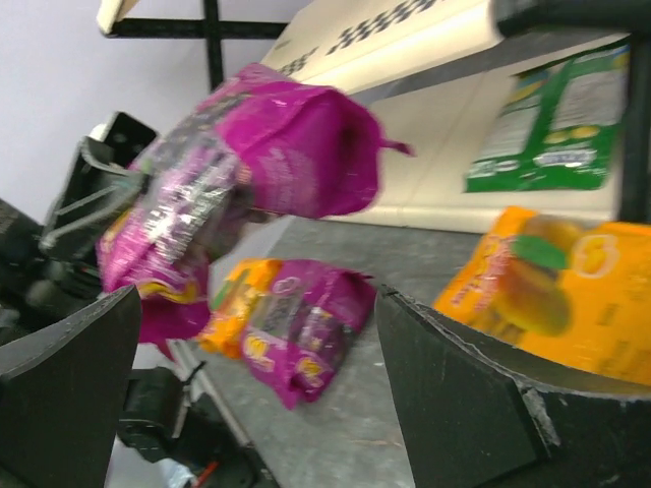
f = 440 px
Taken left-right from the claw, the purple grape bag at pixel [306, 322] is located 52 mm right.
The along-axis distance from the fingertips to the purple grape bag at pixel [306, 322] works out to 160 mm.
